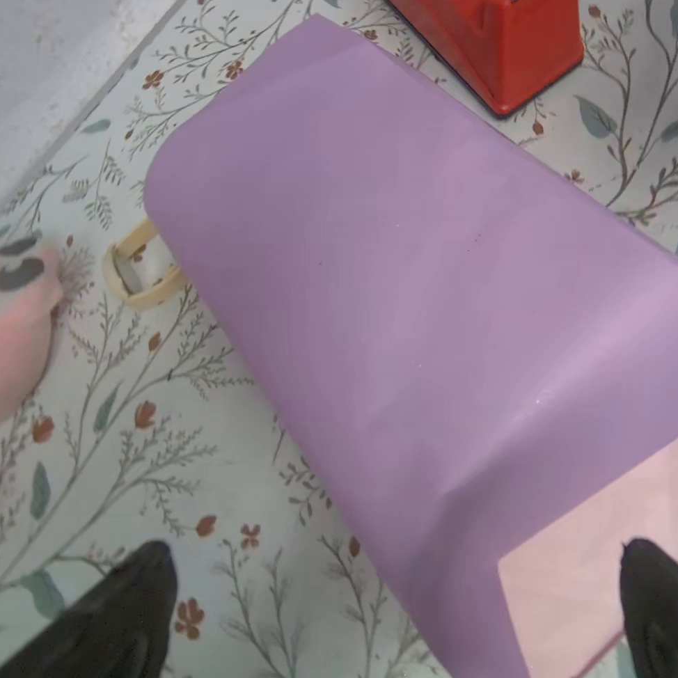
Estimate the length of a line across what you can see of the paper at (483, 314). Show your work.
True size: about 13.4 cm
Opposite edges: (312, 468), (605, 207)
Size in pixels = sqrt((605 - 312)^2 + (468 - 207)^2) = 392 px
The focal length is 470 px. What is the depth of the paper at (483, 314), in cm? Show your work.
Distance = focal length * true size / size in pixels = 470 * 13.4 / 392 = 16.1 cm
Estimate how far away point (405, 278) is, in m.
0.170
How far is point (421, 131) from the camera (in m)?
0.189
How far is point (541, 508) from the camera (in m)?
0.152
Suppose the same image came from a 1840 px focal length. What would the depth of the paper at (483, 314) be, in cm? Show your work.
Distance = focal length * true size / size in pixels = 1840 * 13.4 / 392 = 62.9 cm
